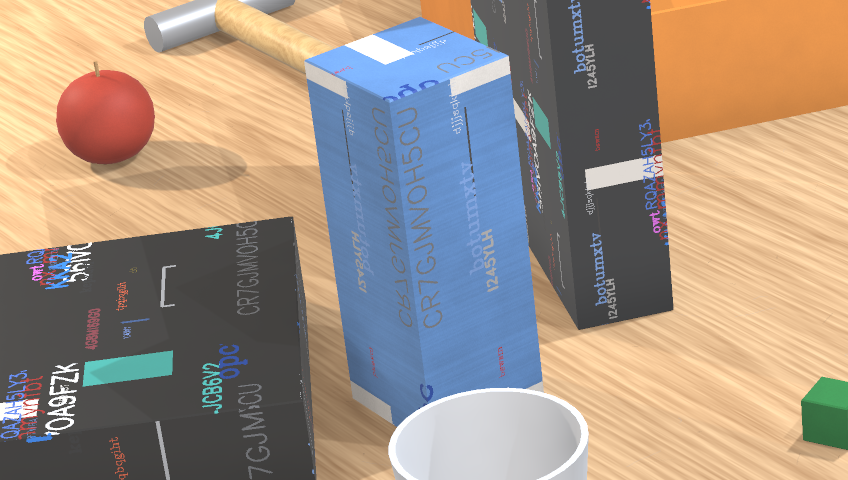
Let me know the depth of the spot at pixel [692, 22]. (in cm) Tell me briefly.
Roughly 155 centimeters.
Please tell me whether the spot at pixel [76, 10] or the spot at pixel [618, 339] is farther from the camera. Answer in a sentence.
I'd go with the spot at pixel [76, 10].
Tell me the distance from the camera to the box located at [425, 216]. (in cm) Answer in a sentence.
It's 124 centimeters away.
